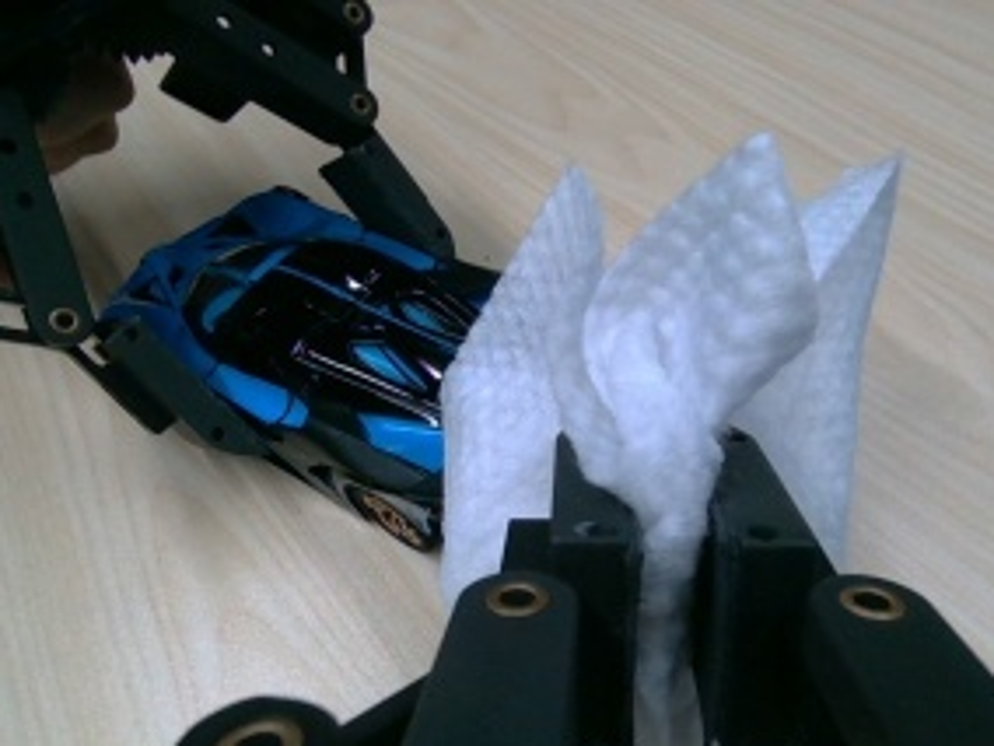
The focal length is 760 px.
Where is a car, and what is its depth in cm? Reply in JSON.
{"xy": [313, 316], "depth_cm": 17.7}
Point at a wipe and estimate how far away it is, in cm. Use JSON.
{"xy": [673, 344], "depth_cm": 9.4}
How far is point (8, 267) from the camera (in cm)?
14.8
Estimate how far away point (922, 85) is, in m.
0.268
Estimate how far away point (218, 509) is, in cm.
18.3
